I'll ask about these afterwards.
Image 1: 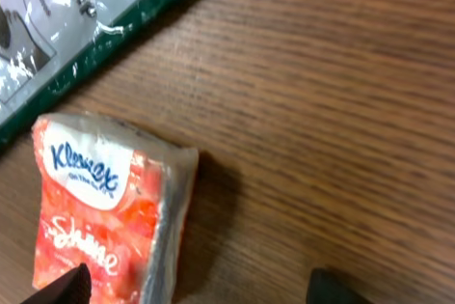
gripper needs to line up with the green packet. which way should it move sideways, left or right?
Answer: left
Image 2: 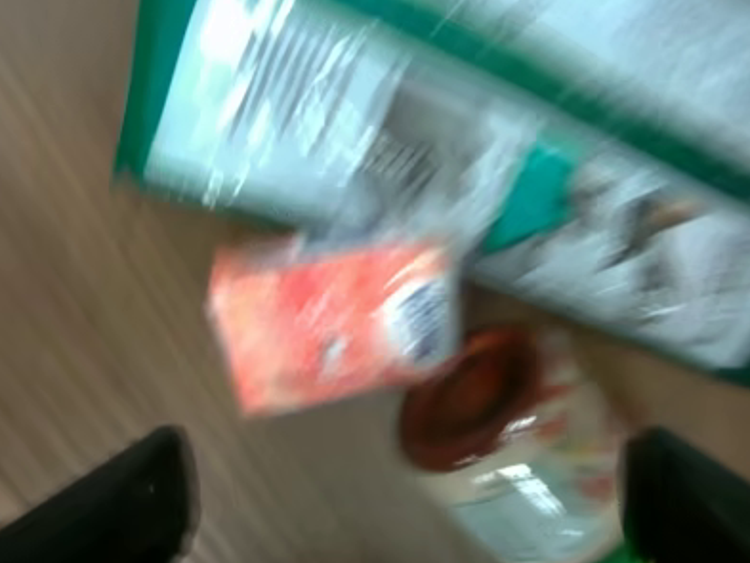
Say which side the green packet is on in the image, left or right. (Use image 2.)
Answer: right
